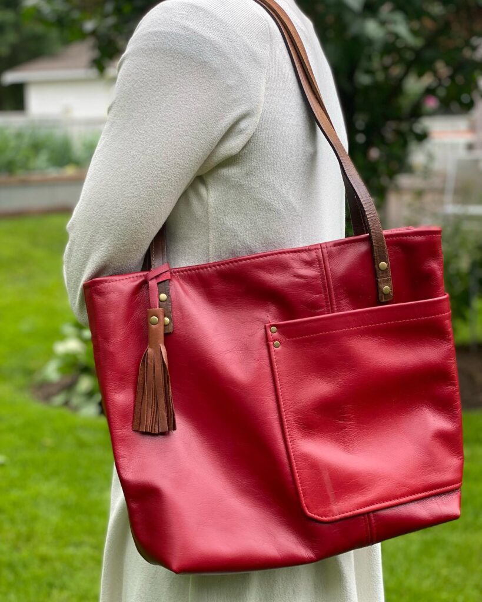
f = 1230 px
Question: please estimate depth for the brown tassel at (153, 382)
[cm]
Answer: 115.4 cm

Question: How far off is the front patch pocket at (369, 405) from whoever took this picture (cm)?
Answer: 119.5 cm

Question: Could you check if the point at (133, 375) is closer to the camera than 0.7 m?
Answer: no

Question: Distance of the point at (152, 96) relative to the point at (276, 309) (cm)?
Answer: 23.4 cm

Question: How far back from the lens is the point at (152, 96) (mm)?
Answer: 1161 mm

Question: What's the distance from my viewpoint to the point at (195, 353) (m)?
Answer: 1.177 m

